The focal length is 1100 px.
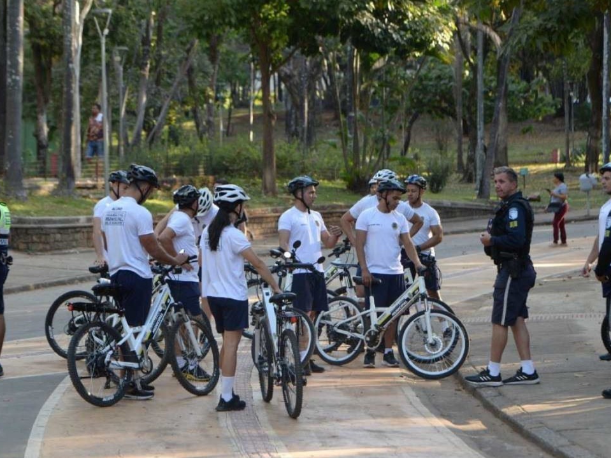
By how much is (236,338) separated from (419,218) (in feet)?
13.1

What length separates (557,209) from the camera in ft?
78.8

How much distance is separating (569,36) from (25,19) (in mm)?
27000

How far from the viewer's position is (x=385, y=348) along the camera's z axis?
11.4 metres

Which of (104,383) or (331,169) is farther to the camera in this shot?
(331,169)

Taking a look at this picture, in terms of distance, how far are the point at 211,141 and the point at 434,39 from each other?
29.4 ft

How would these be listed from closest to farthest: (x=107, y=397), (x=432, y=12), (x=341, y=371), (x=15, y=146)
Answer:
1. (x=107, y=397)
2. (x=341, y=371)
3. (x=15, y=146)
4. (x=432, y=12)

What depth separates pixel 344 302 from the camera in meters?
11.4

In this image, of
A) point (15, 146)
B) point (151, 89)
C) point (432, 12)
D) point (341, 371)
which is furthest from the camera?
point (151, 89)

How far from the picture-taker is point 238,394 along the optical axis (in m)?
9.87

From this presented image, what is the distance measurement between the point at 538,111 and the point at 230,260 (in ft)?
155

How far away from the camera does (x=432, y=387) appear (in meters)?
10.7

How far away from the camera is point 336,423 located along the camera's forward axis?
879cm

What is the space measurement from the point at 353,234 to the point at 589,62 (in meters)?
40.0

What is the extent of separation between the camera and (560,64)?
195 feet

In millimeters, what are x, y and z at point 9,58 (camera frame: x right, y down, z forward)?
(-6693, -3843, 24959)

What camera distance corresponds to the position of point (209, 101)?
54.8 m

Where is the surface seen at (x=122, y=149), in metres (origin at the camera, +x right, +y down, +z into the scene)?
(-6.74, -2.92, 40.52)

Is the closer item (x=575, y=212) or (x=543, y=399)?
(x=543, y=399)

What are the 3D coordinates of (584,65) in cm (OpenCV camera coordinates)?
(1338, -782, 5274)

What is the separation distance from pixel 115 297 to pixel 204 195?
231cm

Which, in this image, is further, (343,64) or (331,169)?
(343,64)

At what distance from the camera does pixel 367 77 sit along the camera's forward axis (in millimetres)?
34705
